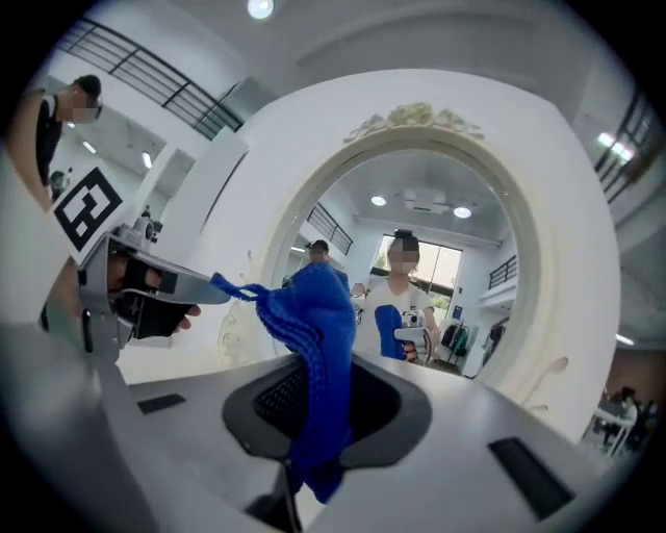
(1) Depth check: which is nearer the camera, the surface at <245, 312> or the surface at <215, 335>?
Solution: The nearer one is the surface at <245, 312>.
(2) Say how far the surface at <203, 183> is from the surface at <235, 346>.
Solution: They're about 1041 millimetres apart.
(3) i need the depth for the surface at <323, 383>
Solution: About 75 millimetres.
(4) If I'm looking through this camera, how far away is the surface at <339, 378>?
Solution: 77 millimetres or so.
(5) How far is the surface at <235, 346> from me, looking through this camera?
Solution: It's about 311 millimetres away.
